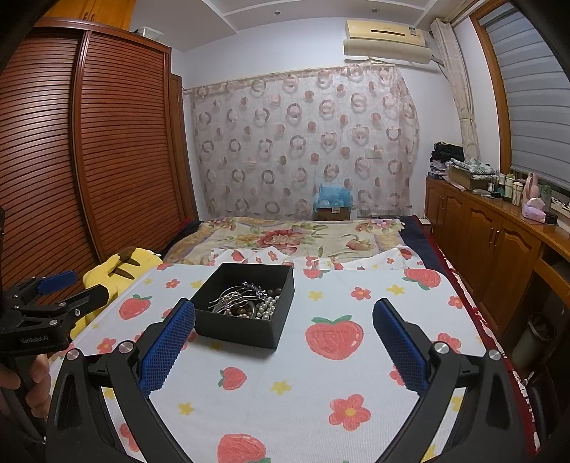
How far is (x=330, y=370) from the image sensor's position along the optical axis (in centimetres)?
22.6

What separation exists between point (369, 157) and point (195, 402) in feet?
7.17

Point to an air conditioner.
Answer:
(387, 38)

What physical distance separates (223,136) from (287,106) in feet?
2.40

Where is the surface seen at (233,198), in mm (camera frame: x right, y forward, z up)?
(-551, 2325, 462)

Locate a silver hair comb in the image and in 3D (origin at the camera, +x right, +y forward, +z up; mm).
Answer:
[238,297], at (-72, 334, -90)

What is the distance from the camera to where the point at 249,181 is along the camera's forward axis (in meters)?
2.22

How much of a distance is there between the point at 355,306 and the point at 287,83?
2.17m

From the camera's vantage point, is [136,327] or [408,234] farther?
[408,234]

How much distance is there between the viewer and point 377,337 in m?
0.26

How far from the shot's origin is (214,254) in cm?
109.0

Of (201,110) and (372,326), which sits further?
(201,110)

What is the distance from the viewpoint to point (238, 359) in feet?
0.83

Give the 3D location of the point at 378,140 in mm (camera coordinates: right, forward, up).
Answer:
(904, 1796, 954)

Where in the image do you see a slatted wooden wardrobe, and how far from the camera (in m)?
(107, 160), 0.733 m

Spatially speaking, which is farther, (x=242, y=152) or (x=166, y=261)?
(x=242, y=152)

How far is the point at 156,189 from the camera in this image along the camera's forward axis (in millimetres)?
1126

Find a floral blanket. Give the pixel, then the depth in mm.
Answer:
[299,237], 1306 mm

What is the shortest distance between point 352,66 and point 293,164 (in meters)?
1.21

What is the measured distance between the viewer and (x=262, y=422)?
0.17 m

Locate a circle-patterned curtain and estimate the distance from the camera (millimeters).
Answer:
(302, 142), 1977 millimeters

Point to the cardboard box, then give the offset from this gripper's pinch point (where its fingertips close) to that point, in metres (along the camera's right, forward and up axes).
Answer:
(333, 212), offset (0.445, 1.814, 0.288)

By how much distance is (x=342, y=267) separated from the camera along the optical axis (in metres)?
0.89
